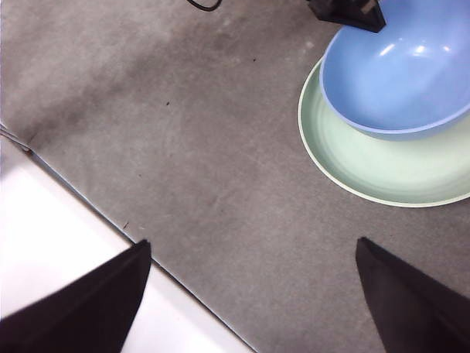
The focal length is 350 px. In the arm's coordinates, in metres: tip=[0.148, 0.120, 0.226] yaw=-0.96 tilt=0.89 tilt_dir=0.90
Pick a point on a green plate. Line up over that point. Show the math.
Green plate: pixel (386, 175)
Spot straight below the gripper: (333, 306)
Offset right in the image ≈ 0.060 m
Offset up in the image ≈ 0.110 m
Image right, in the arm's axes = (cos(yaw), sin(yaw)) = (cos(-0.96), sin(-0.96)) = (0.574, -0.819)
Image up, in the arm's axes = (-sin(yaw), cos(yaw)) = (0.819, 0.574)
Move = offset right × image right + offset up × image up = 0.060 × (0.574, -0.819) + 0.110 × (0.819, 0.574) = (0.125, 0.014) m
Target = tip + move = (0.148, 0.120) + (0.125, 0.014) = (0.273, 0.134) m
Length of the move = √(0.125² + 0.014²) = 0.126 m
Lined up before moving (within 0.02 m)? 0.126 ≥ 0.02, so no
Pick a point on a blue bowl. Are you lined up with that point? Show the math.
Blue bowl: pixel (410, 59)
Spot straight below the gripper: (333, 306)
Offset right in the image ≈ 0.097 m
Offset up in the image ≈ 0.215 m
Image right, in the arm's axes = (cos(yaw), sin(yaw)) = (cos(-0.96), sin(-0.96)) = (0.574, -0.819)
Image up, in the arm's axes = (-sin(yaw), cos(yaw)) = (0.819, 0.574)
Move = offset right × image right + offset up × image up = 0.097 × (0.574, -0.819) + 0.215 × (0.819, 0.574) = (0.232, 0.044) m
Target = tip + move = (0.148, 0.120) + (0.232, 0.044) = (0.380, 0.164) m
Length of the move = √(0.232² + 0.044²) = 0.236 m
Lined up (within 0.02 m)? 0.236 ≥ 0.02, so no
